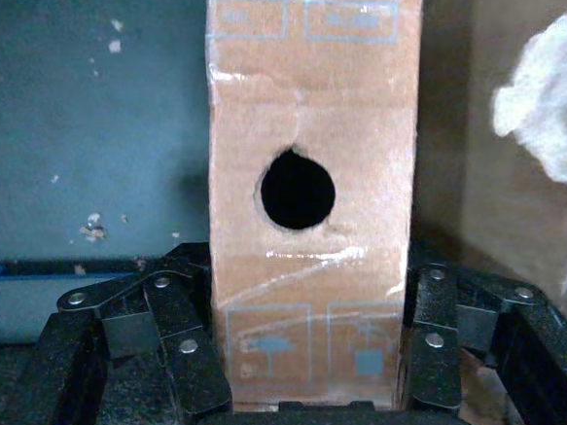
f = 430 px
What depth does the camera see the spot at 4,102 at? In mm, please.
220 millimeters.

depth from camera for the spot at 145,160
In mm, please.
234 millimeters.

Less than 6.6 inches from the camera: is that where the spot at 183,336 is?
Yes.

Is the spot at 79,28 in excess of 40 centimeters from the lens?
No.

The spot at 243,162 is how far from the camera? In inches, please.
4.0 inches.

